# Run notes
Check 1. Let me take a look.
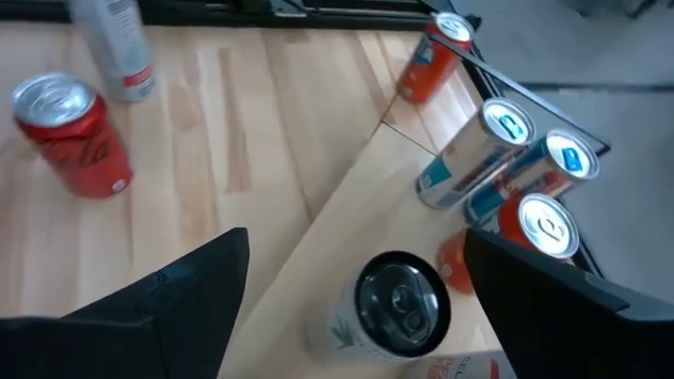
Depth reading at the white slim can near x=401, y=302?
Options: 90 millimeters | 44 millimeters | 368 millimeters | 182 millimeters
182 millimeters
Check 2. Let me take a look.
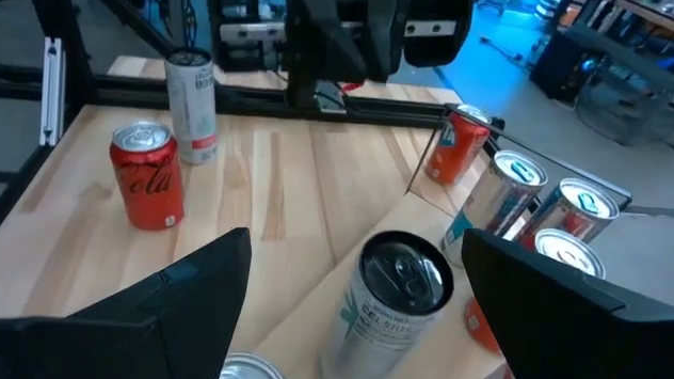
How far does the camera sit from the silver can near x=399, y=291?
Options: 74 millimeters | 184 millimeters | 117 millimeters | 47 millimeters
184 millimeters
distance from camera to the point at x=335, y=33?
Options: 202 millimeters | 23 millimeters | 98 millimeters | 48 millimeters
202 millimeters
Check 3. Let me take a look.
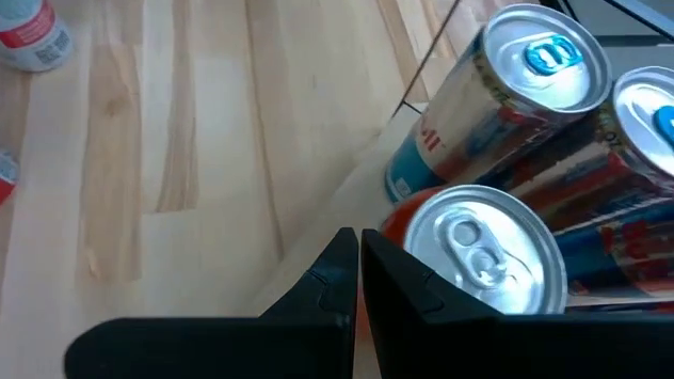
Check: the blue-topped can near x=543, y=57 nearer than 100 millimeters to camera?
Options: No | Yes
No
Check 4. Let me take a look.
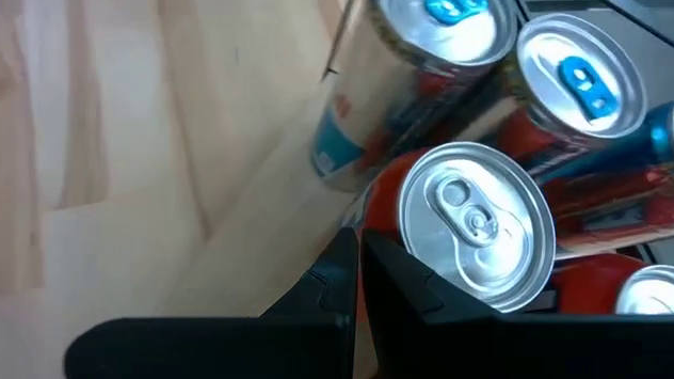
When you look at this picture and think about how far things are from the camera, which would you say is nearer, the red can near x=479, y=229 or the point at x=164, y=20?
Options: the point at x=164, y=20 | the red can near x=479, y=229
the red can near x=479, y=229
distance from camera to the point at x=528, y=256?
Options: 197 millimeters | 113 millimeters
113 millimeters
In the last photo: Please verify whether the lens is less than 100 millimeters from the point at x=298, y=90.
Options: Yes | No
No
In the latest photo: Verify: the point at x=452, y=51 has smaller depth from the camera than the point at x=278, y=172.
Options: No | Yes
Yes
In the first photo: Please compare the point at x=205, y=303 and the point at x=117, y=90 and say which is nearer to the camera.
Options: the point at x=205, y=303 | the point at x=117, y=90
the point at x=205, y=303
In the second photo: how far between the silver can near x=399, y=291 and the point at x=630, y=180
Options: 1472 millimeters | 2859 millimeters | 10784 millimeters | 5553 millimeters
2859 millimeters
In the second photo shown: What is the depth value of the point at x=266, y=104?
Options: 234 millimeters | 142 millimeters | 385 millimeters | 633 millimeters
633 millimeters
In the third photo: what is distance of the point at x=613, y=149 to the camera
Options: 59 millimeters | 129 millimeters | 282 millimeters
129 millimeters
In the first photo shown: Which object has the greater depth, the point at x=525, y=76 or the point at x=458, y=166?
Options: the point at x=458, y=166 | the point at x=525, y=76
the point at x=525, y=76
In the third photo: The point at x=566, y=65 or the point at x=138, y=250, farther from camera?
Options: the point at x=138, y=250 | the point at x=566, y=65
the point at x=138, y=250
